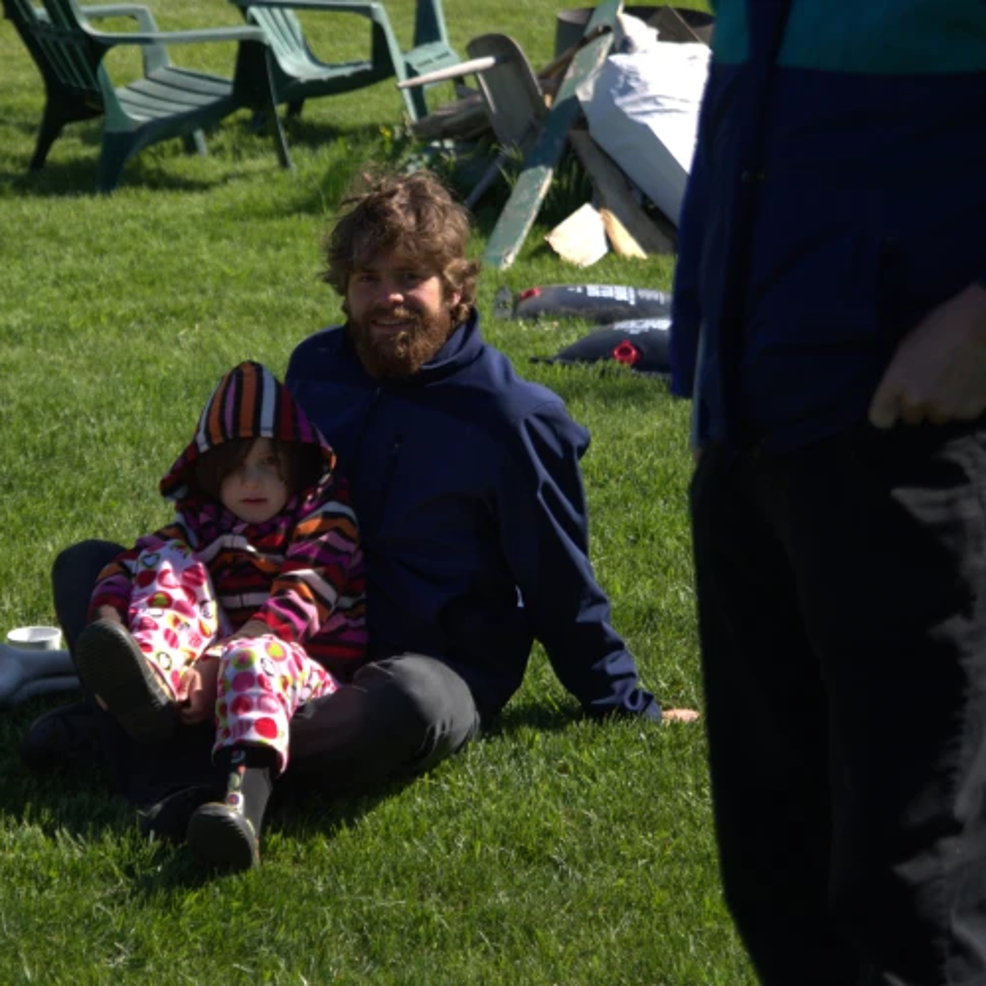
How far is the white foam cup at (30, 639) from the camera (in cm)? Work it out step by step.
Edge pixels: (5, 638), (63, 639)
Real span ~ 14.1 cm
Apparent span = sqrt((63 - 5)**2 + (639 - 638)**2) = 58 px
Focal length ~ 1830 px
Distance from the camera = focal length * real span / apparent span = 1830 * 14.1 / 58 = 444.9 cm
